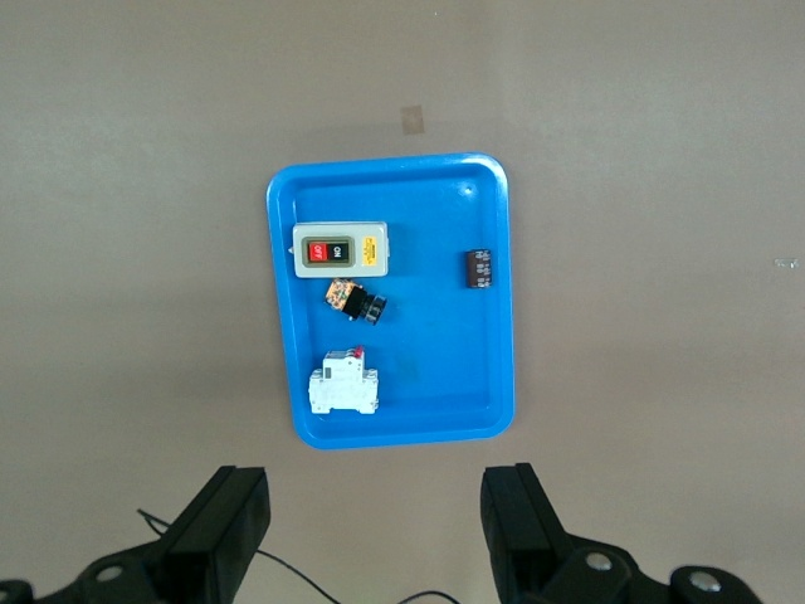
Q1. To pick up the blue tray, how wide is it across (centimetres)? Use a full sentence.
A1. The span of the blue tray from edge to edge is 26.1cm.

